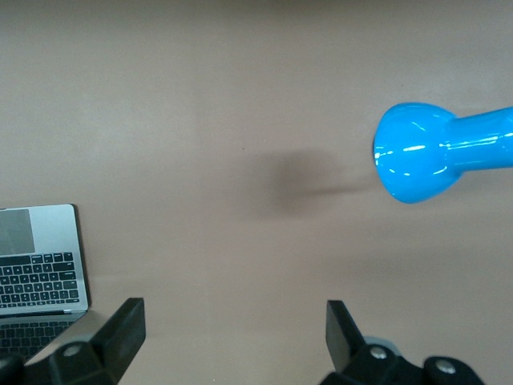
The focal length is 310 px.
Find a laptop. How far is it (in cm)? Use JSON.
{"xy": [43, 285], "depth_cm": 59.4}
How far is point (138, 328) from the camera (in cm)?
14.4
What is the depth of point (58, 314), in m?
0.600
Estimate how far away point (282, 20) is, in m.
0.550
